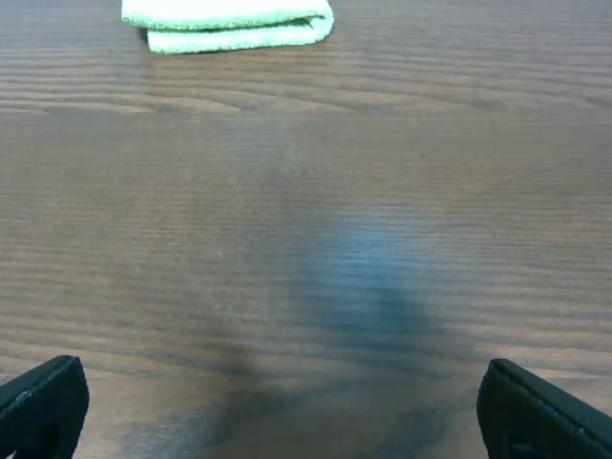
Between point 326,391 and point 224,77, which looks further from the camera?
point 224,77

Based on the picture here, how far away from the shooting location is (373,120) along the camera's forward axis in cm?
29.0

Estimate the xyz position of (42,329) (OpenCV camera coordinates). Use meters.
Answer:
(-0.129, 0.049, 0.201)

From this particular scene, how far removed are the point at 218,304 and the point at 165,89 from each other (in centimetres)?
17.7

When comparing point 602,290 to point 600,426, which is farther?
point 602,290

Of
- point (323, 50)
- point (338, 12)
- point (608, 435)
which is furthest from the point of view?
point (338, 12)

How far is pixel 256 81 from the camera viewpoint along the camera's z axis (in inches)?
12.23

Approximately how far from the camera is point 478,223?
244 mm

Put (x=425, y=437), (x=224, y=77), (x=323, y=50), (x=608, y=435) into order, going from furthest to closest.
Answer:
(x=323, y=50)
(x=224, y=77)
(x=425, y=437)
(x=608, y=435)

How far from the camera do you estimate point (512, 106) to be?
0.302 metres

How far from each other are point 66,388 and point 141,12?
29.4 cm

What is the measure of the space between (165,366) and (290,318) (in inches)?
2.46

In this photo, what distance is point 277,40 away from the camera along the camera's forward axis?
0.335m

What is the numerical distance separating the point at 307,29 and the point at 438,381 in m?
0.269

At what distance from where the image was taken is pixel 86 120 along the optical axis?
284mm

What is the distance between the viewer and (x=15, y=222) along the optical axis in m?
0.235

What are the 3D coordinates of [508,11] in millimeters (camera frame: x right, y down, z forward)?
(171, -186, 372)

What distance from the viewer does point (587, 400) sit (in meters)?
0.193

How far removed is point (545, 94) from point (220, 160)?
0.760 ft

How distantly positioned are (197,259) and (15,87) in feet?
0.701

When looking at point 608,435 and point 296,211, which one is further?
point 296,211

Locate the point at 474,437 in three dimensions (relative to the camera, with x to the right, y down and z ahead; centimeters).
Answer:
(7.0, 8.7, 18.3)

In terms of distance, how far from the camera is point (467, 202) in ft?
0.828
